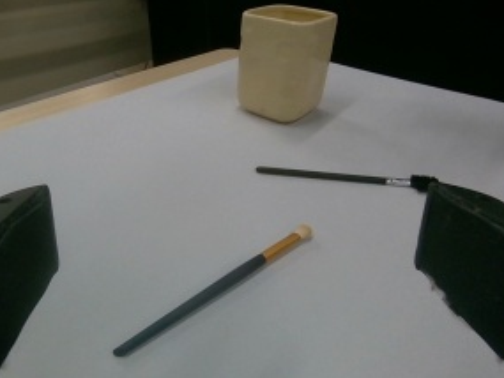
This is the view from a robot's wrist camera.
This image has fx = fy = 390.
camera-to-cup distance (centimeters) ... 38
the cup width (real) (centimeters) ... 10
